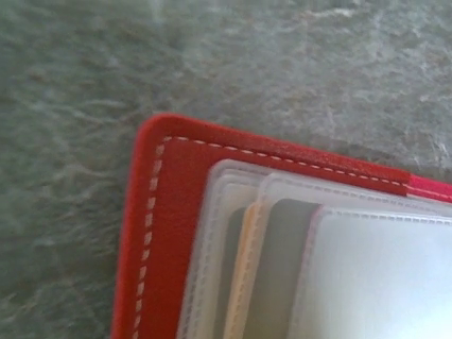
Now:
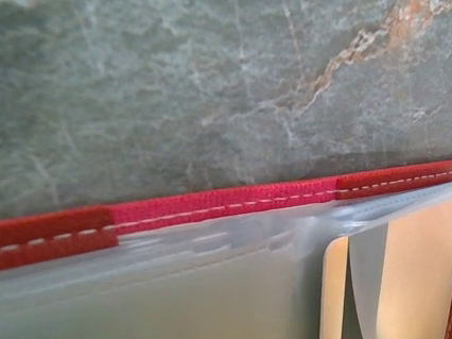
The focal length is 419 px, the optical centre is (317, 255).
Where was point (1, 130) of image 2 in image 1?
[318, 88]
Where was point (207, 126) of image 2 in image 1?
[423, 102]
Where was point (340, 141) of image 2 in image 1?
out of view
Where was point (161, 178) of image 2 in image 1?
[390, 133]
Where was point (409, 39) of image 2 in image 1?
out of view
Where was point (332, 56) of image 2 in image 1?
out of view
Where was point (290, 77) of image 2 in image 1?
out of view
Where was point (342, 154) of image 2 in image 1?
out of view
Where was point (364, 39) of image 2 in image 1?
out of view
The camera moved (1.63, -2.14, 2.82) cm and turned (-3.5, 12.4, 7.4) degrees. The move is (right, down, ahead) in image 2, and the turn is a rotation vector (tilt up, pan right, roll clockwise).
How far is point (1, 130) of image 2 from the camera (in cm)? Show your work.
In image 1: (318, 88)
Lens distortion: small
With the camera's turn undone = (318, 88) rotated by (3.5, -12.4, -7.4) degrees = (200, 59)
Disparity in x = 200 - 1 = 199 px
Pixels from centre = 200 - 317 = -117 px
Depth = (focal length * move right - pixels from centre * move ahead) / disparity = (419 * 1.63 - (-117) * 2.82) / 199 = (682.97 - (-329.94)) / 199 = 1012.91 / 199 = 5.1 cm
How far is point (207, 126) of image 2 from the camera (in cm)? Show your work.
In image 1: (423, 102)
Lens distortion: small
With the camera's turn undone = (423, 102) rotated by (3.5, -12.4, -7.4) degrees = (310, 70)
Disparity in x = 310 - 207 = 103 px
Pixels from centre = 310 - 317 = -7 px
Depth = (focal length * move right - pixels from centre * move ahead) / disparity = (419 * 1.63 - (-7) * 2.82) / 103 = (682.97 - (-19.74)) / 103 = 702.71 / 103 = 6.8 cm
